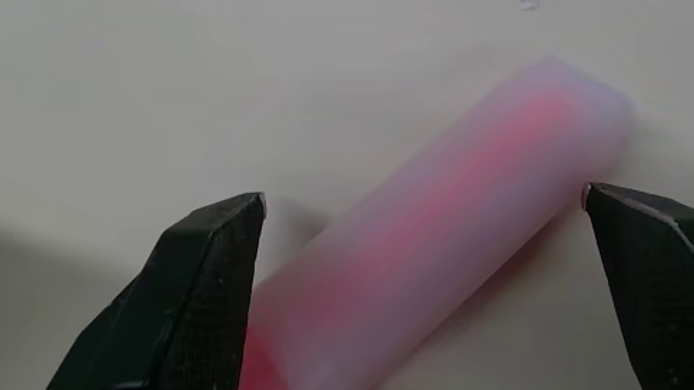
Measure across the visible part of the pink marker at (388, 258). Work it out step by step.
Real size: about 2.5 cm
Opposite edges: (347, 214), (444, 317)
Apparent size = sqrt((444 - 347)^2 + (317 - 214)^2) = 141 px
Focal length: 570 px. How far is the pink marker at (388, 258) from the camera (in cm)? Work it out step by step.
Distance = focal length * real size / apparent size = 570 * 2.5 / 141 = 10.1 cm
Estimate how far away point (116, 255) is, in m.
0.116
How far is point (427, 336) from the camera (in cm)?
10.1
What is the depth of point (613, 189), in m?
0.096
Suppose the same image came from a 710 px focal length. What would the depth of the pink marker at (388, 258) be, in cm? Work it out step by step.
Distance = focal length * real size / apparent size = 710 * 2.5 / 141 = 12.6 cm
